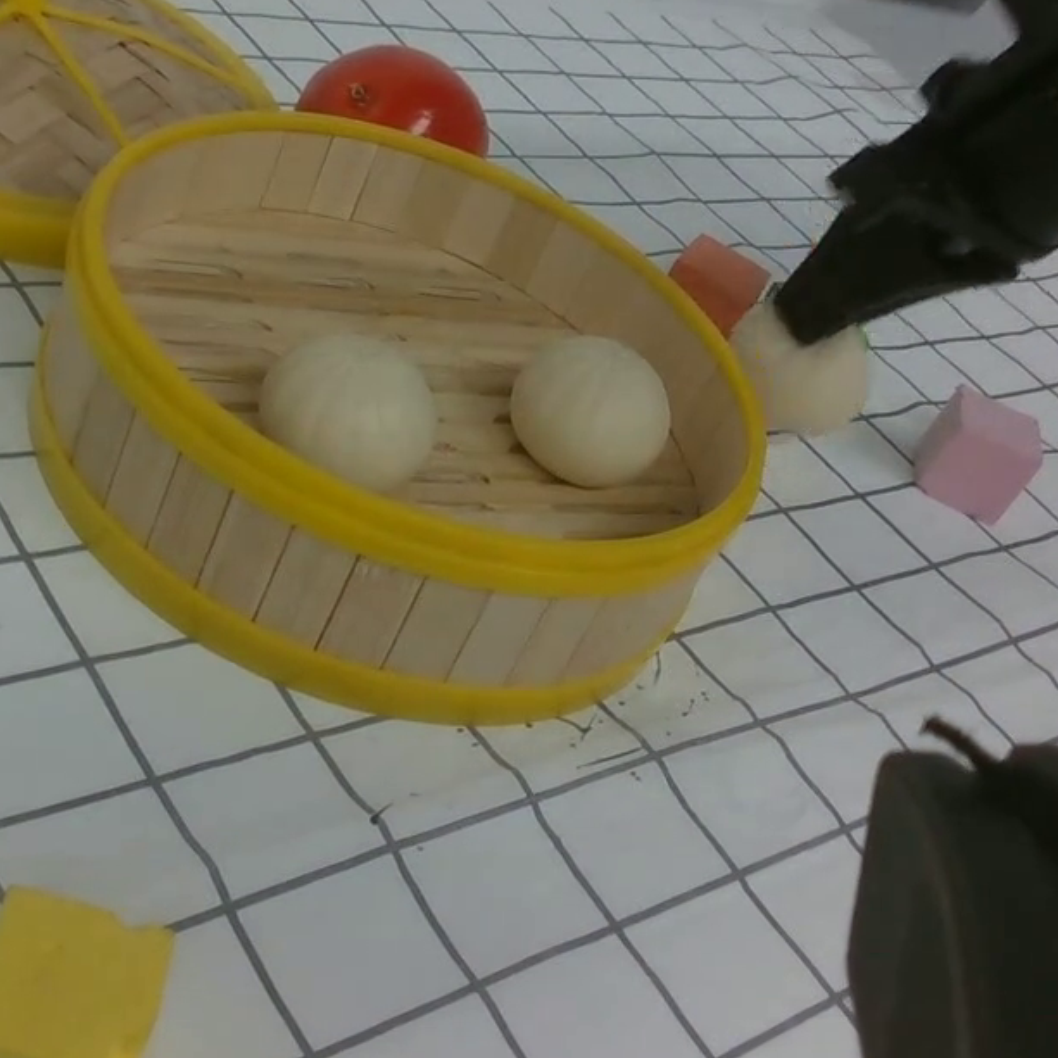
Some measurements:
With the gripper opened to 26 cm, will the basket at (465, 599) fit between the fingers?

yep

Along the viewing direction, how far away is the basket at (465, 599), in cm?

40.6 cm

